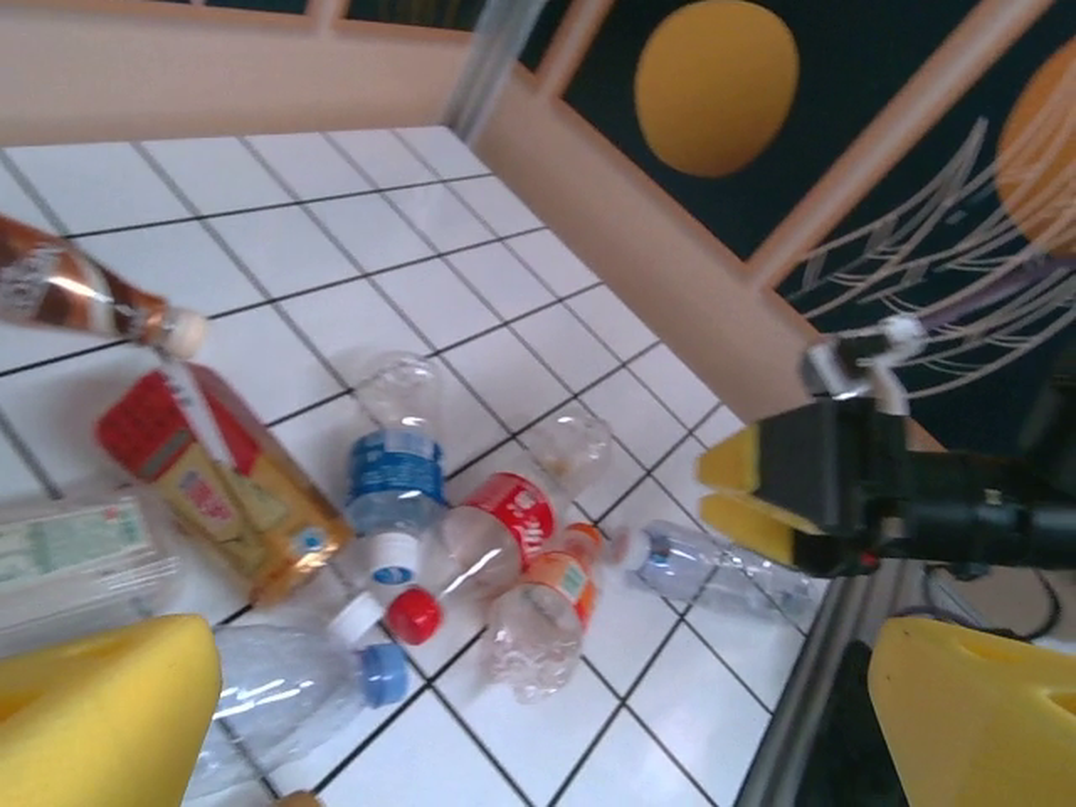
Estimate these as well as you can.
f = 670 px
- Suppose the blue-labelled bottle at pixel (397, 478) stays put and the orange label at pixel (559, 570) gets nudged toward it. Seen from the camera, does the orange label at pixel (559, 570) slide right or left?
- Left
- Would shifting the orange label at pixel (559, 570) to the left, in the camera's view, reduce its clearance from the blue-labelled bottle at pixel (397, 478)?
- Yes
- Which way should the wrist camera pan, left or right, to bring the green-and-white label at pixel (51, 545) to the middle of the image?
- Left
